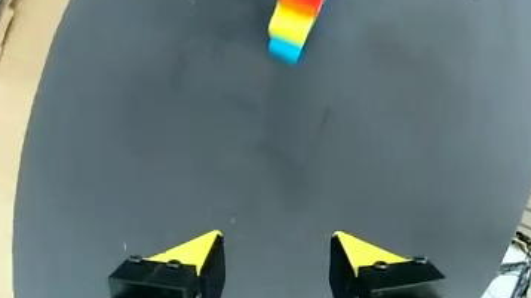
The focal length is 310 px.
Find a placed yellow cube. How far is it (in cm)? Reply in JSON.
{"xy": [288, 25], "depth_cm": 23.2}
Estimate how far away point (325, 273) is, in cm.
32.5
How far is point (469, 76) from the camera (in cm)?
32.2
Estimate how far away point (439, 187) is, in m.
0.324
